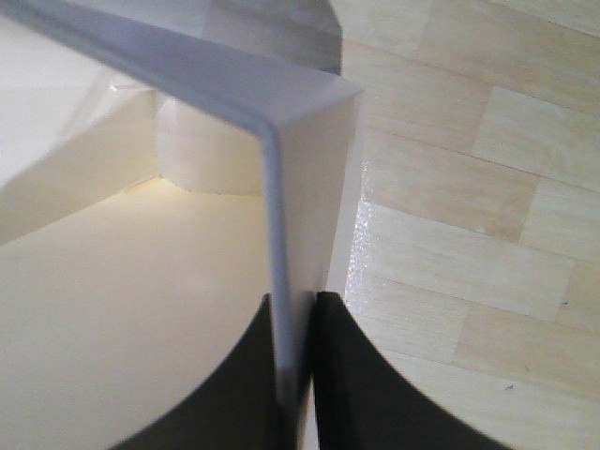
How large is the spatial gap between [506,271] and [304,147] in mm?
837

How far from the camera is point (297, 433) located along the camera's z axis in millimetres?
102

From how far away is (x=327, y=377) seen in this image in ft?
0.277

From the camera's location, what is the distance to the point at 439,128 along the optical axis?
79.8 centimetres

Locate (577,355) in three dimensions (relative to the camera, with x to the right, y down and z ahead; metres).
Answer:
(0.508, 0.266, 0.856)

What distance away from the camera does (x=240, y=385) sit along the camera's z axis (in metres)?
0.075

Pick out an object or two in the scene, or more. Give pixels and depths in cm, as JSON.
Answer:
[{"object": "thin white wall", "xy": [294, 234], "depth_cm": 9.1}]

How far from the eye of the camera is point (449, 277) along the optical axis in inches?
32.58

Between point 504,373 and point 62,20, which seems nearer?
point 62,20

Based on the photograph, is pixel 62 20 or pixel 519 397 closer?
pixel 62 20

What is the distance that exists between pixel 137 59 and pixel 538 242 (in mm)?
870

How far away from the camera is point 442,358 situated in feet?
2.768

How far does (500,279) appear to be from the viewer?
0.833 meters

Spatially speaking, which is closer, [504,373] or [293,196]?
[293,196]

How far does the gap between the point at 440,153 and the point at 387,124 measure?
0.105 metres

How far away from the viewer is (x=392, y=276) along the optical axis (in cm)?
82.3

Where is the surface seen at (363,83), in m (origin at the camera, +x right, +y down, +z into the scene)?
(0.108, -0.214, 0.784)

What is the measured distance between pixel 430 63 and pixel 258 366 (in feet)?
2.590
